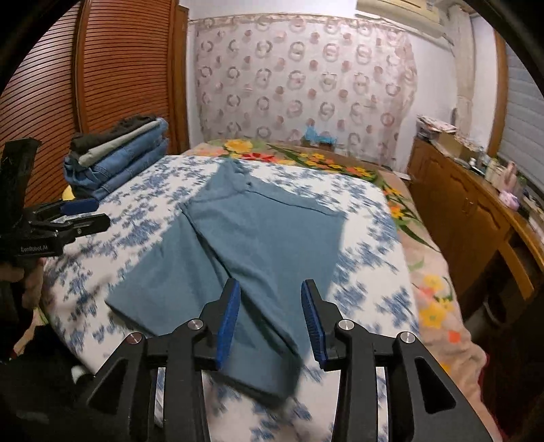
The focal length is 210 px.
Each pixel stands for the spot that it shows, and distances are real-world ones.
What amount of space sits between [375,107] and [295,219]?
78.12 inches

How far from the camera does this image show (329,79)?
1560 millimetres

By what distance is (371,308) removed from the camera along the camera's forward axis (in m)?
0.20

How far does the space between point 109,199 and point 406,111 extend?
227.6 cm

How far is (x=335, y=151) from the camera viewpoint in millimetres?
1840

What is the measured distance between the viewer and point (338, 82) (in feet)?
5.09

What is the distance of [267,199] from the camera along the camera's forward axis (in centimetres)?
32.6

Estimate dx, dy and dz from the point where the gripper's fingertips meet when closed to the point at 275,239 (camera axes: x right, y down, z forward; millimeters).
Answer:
(2, -29, 132)

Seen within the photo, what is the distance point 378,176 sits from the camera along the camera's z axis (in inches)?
48.54

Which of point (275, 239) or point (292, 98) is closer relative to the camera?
point (275, 239)

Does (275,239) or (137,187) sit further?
(137,187)

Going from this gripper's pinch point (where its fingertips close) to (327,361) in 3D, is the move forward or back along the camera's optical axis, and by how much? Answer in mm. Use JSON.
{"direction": "back", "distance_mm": 64}

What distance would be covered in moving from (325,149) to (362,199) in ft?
5.26

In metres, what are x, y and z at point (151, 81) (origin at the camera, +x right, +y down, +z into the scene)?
(-0.711, -0.898, 0.855)

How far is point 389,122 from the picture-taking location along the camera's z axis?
1616 millimetres

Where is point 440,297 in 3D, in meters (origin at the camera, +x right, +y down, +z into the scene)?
(0.537, 0.205, 0.500)

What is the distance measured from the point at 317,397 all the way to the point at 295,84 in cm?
220.7

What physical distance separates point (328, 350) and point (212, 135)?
257.2 cm

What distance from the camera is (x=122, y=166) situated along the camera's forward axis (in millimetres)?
370

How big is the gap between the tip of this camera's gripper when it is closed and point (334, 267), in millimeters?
130

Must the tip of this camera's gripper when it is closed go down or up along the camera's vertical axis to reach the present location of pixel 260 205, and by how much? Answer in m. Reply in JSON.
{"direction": "up", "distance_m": 0.077}

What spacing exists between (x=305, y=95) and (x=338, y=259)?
2.02m

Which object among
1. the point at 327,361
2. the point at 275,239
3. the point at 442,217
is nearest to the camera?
the point at 327,361

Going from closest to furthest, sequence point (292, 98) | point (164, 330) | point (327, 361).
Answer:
point (327, 361)
point (164, 330)
point (292, 98)

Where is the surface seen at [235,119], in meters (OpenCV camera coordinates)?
(-0.402, -1.235, 2.043)

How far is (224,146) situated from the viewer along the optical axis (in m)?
1.44

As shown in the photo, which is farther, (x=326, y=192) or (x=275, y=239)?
(x=326, y=192)
